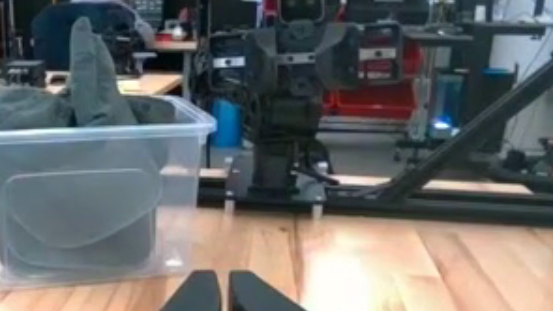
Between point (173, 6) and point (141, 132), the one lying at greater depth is point (173, 6).
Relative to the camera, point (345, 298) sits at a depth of 55.3 centimetres.
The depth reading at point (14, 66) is 234.5 centimetres.
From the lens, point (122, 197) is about 52.9 centimetres away.
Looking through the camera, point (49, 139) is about 47.6 centimetres away.
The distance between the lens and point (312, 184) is 81.1 centimetres.
